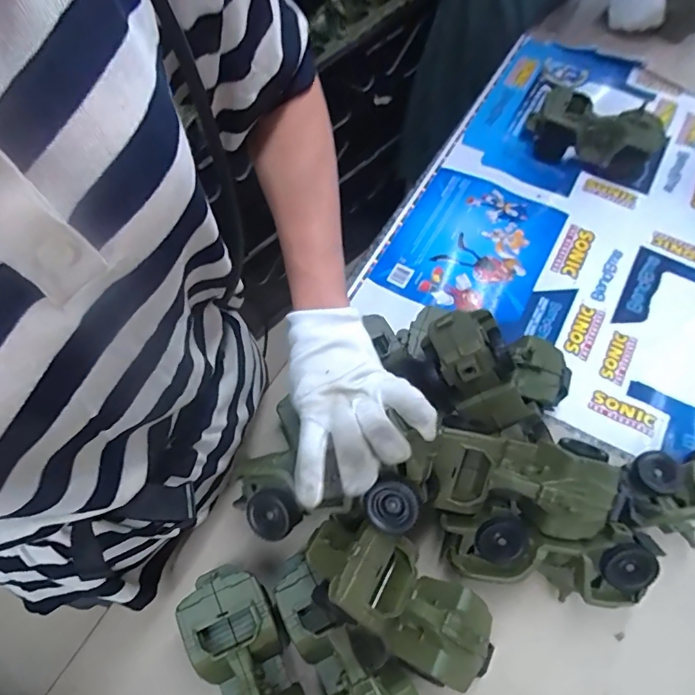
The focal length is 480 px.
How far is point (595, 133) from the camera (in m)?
0.683
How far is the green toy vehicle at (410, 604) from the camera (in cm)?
41.5
